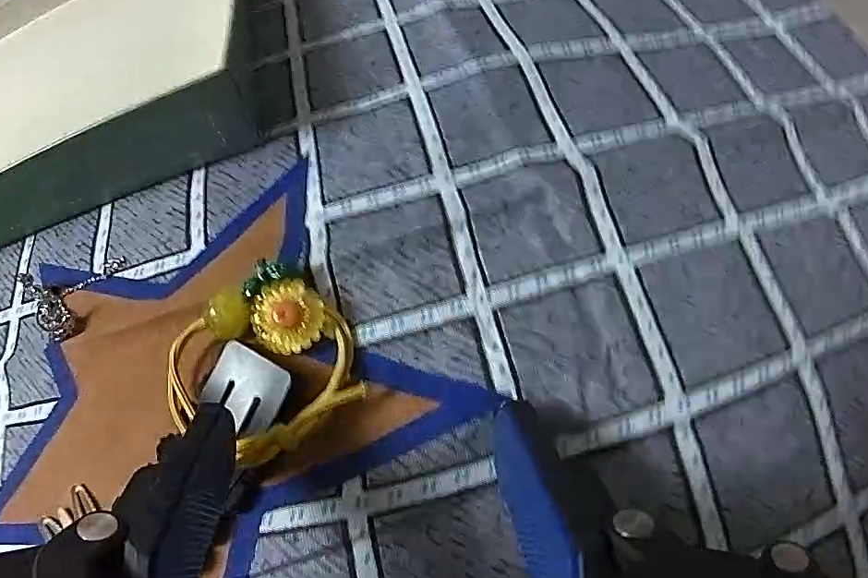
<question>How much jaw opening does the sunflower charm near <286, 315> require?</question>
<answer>2.0 cm.</answer>
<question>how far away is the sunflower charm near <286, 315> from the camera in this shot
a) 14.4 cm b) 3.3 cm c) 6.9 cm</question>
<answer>a) 14.4 cm</answer>
